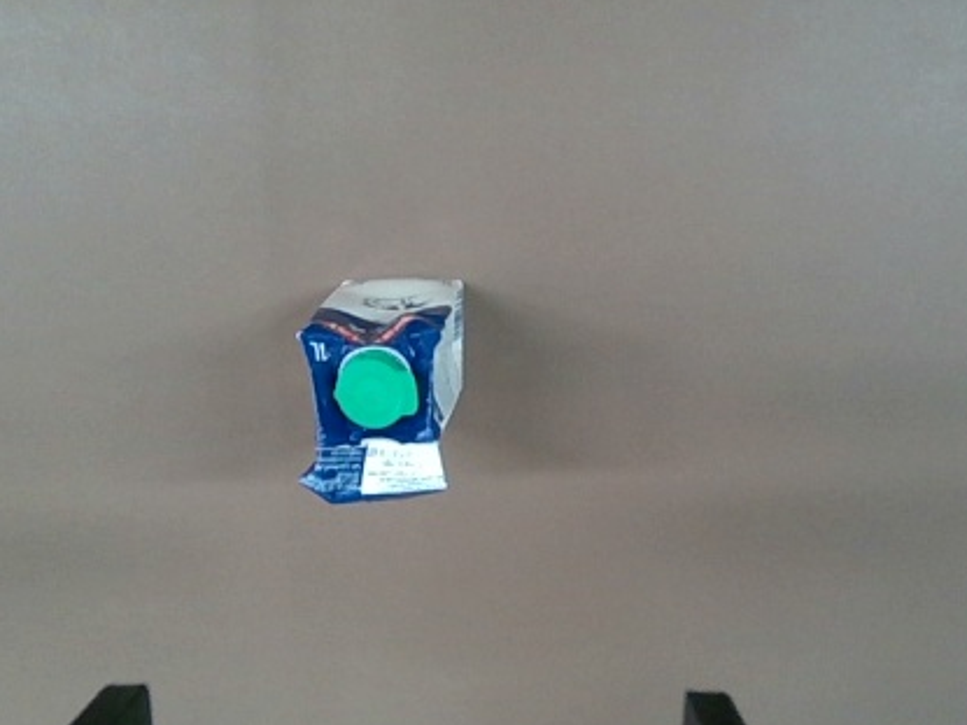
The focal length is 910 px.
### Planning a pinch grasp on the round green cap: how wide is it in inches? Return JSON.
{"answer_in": 1.4}

